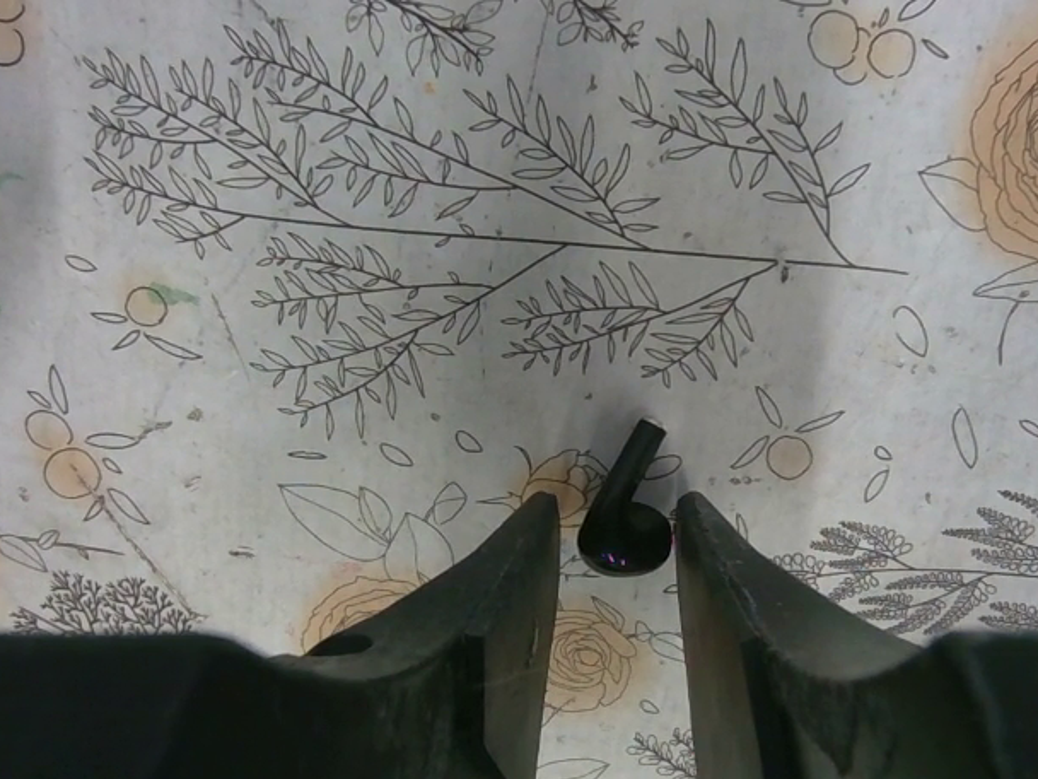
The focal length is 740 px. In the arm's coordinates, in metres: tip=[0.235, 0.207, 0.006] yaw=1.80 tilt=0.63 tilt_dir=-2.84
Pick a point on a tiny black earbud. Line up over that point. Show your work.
Tiny black earbud: pixel (625, 533)
Spot straight below the gripper: (616, 509)
Gap right in the image ≈ 0.002 m
Gap up in the image ≈ -0.005 m
Image right, in the arm's axes = (cos(yaw), sin(yaw)) = (cos(1.80), sin(1.80)) = (-0.227, 0.974)
Image up, in the arm's axes = (-sin(yaw), cos(yaw)) = (-0.974, -0.227)
Move = gap right * image right + gap up * image up = 0.002 * (-0.227, 0.974) + (-0.005) * (-0.974, -0.227) = (0.004, 0.003) m
New position = tip + move = (0.235, 0.207) + (0.004, 0.003) = (0.239, 0.210) m
Distance to move = sqrt(0.004^2 + 0.003^2) = 0.005 m
Lined up to begin with (within 0.02 m)? 0.005 < 0.02, so yes
